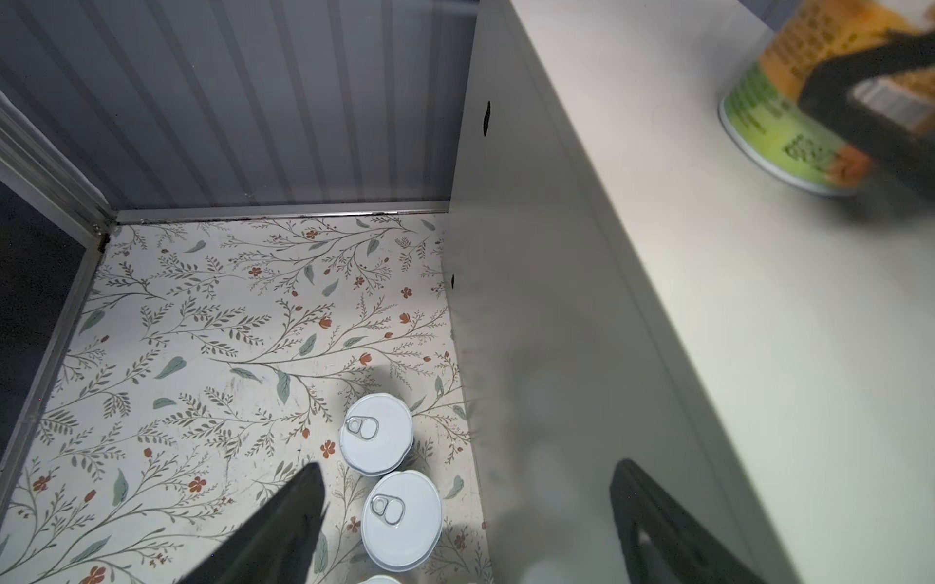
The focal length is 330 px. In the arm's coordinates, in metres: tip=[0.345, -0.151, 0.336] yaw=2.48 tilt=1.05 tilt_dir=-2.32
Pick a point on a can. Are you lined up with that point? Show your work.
Can: at (784, 140)
Spot straight below the gripper: (424, 509)
Offset right in the image: about 0.133 m
Offset up in the image: about 0.119 m
Image right, in the arm's axes = (cos(yaw), sin(yaw)) = (cos(2.48), sin(2.48)) = (-0.789, 0.614)
Image up, in the arm's axes = (-sin(yaw), cos(yaw)) = (-0.614, -0.789)
Move = offset right * image right + offset up * image up = 0.133 * (-0.789, 0.614) + 0.119 * (-0.614, -0.789) = (-0.178, -0.012) m
New position = tip + move = (0.345, -0.151) + (-0.178, -0.012) = (0.167, -0.163) m
Distance to move = sqrt((-0.178)^2 + (-0.012)^2) = 0.178 m
Lined up (within 0.02 m)? 0.178 >= 0.02, so no
